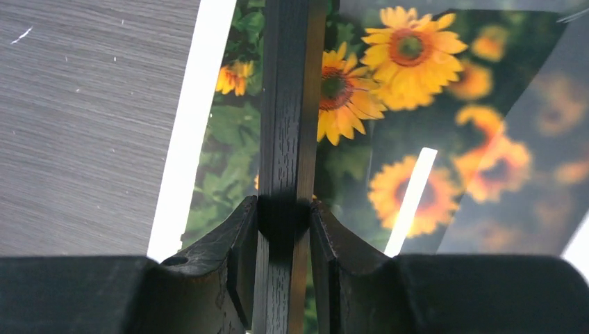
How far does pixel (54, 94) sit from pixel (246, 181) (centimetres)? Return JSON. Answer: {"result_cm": 17.3}
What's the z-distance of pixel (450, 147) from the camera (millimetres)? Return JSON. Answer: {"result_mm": 191}
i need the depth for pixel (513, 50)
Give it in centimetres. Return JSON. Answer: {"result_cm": 17.4}
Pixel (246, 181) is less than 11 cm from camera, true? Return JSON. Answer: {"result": false}
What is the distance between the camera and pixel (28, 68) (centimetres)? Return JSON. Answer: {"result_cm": 23.9}
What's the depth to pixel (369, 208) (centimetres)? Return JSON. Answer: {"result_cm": 20.8}
